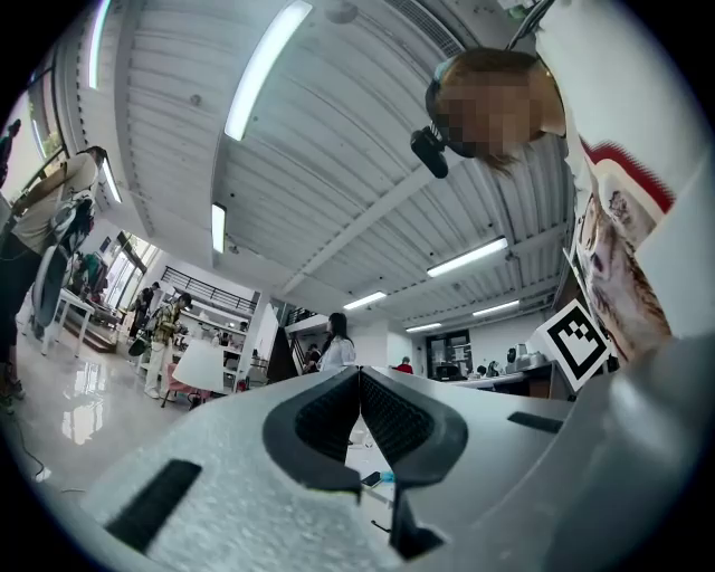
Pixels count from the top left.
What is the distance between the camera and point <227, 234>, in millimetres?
approx. 2641 millimetres
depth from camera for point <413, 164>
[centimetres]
approx. 152.8 centimetres
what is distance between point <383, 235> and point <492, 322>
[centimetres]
approx. 515.1 centimetres
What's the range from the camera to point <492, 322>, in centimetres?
approx. 473.7 centimetres
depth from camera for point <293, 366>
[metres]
approx. 6.607 metres
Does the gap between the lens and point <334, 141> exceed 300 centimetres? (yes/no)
no
